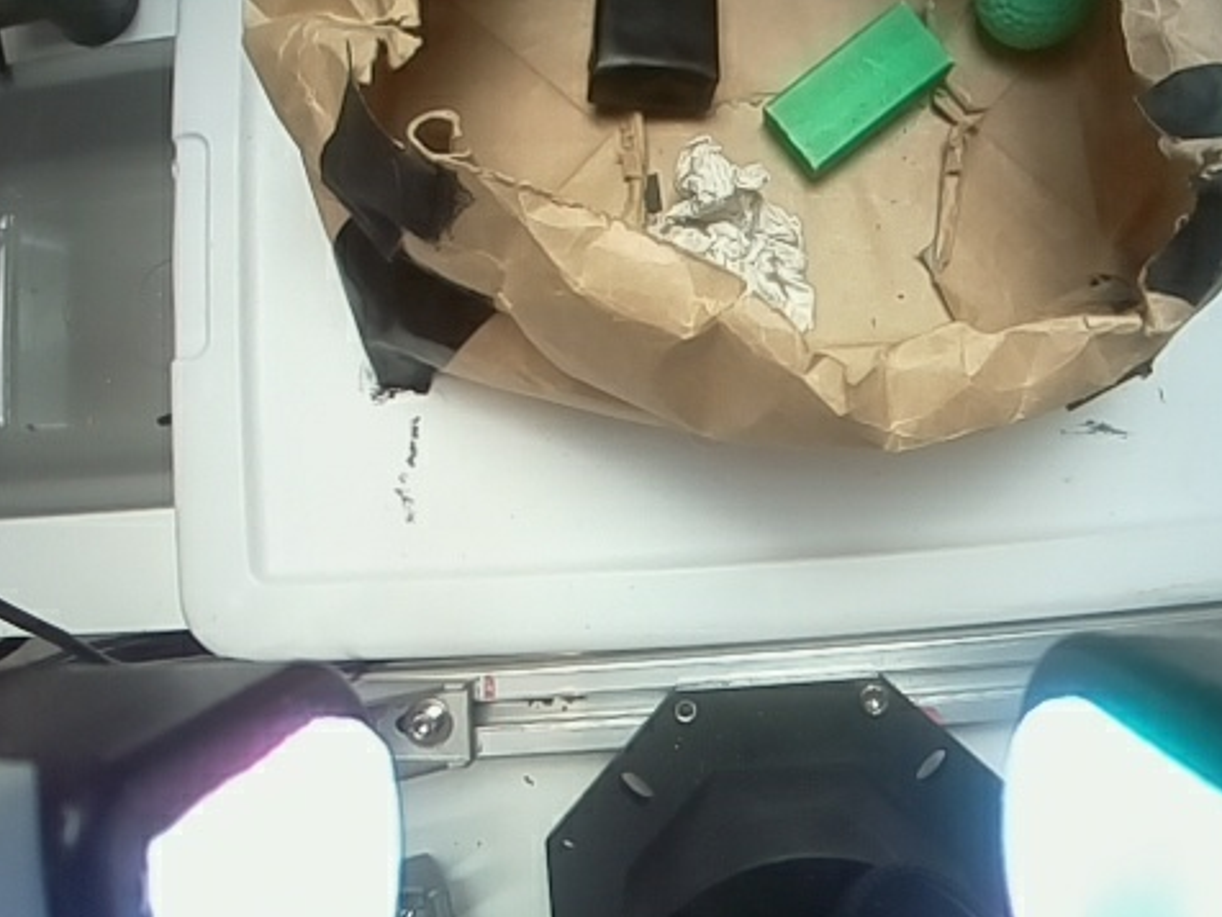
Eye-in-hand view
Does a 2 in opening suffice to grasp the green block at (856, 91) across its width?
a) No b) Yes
b
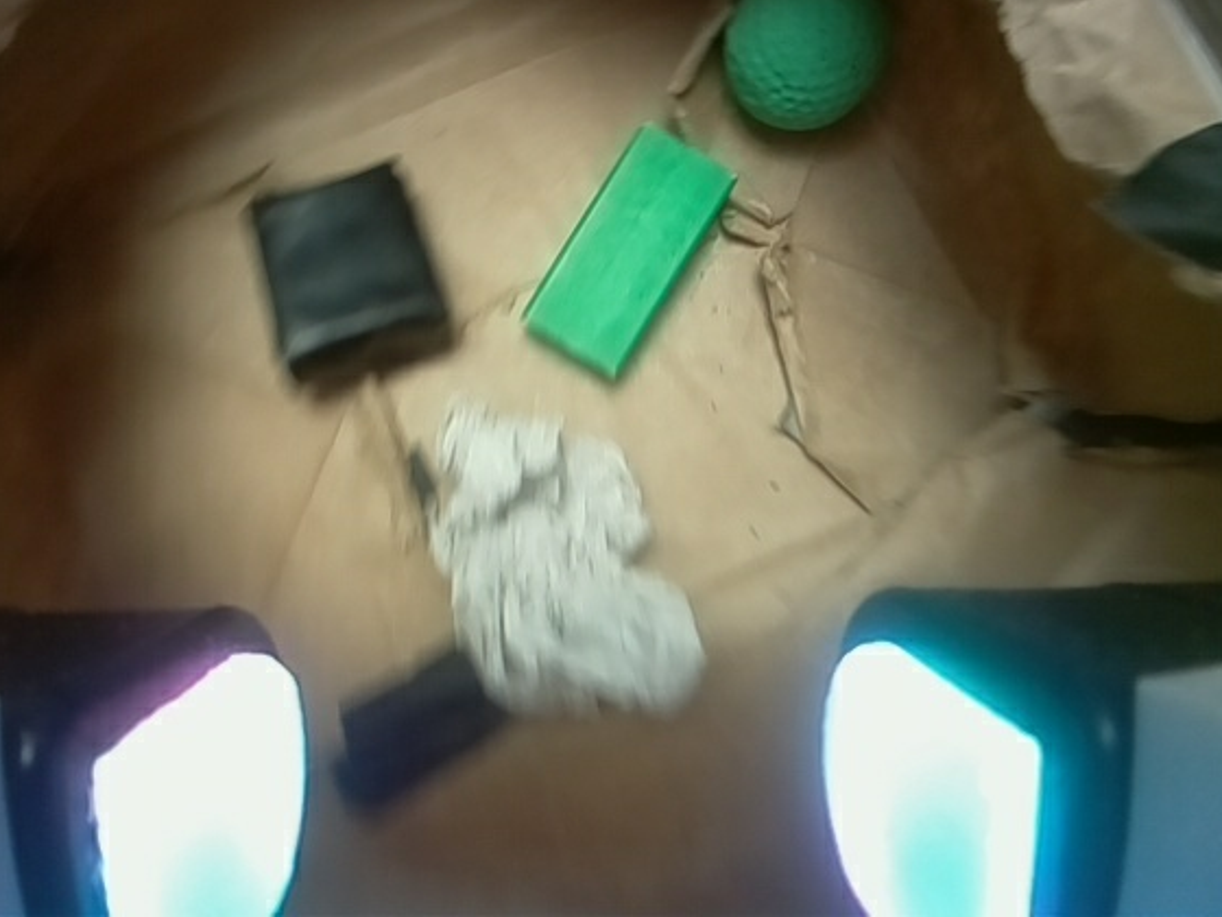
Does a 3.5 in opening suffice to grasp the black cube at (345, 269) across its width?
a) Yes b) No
a
